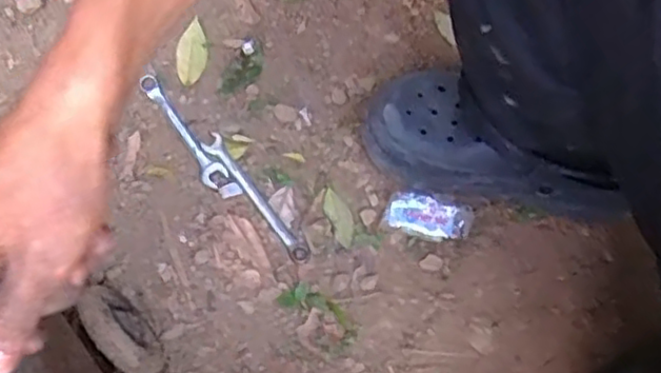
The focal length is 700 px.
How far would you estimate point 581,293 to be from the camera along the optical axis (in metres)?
0.675

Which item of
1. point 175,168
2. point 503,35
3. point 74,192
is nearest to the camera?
point 74,192

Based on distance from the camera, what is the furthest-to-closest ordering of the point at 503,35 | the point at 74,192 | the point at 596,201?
the point at 596,201 > the point at 503,35 > the point at 74,192

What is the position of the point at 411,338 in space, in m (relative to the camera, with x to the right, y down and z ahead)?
(0.075, 0.141, 0.651)

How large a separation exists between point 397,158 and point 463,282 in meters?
0.135

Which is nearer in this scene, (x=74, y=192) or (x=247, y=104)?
(x=74, y=192)

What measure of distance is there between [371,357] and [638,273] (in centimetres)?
27.7

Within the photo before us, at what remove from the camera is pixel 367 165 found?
27.97 inches

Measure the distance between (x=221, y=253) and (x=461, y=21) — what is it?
1.057ft

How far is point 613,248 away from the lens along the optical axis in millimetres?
689

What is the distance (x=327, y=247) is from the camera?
684 millimetres

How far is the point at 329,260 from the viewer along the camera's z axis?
26.77 inches

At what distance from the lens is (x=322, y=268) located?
0.677 meters

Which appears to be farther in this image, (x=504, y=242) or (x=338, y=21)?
(x=338, y=21)

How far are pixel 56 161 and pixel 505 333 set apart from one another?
48.6 cm

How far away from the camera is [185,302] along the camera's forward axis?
66.4 cm

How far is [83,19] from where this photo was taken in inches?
11.84

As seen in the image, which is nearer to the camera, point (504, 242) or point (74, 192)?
point (74, 192)

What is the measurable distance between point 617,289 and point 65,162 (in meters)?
0.563

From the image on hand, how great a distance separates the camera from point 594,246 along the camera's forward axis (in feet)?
2.262

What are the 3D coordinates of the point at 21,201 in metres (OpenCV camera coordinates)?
(-0.123, 0.006, 0.280)

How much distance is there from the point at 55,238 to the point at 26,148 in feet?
0.126

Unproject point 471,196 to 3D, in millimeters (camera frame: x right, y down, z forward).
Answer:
(138, 10, 688)
